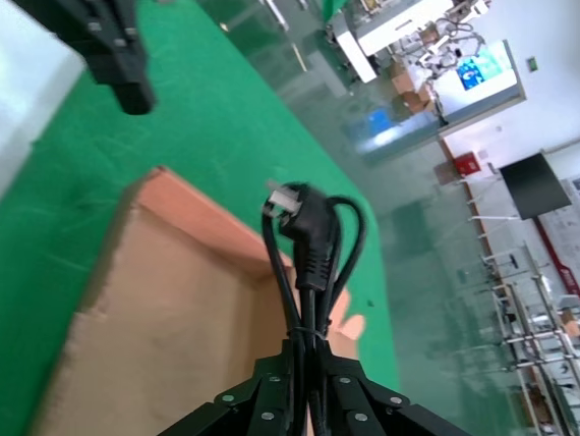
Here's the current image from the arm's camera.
Q1. Pick the farther one: the point at x=560, y=92 or the point at x=338, y=101.
A1. the point at x=560, y=92

Q2. Can you see the box floor? Yes or no?
A2. yes

Q3. Can you see whether the point at x=441, y=400 or the point at x=475, y=272 is farther from the camera?
A3. the point at x=475, y=272

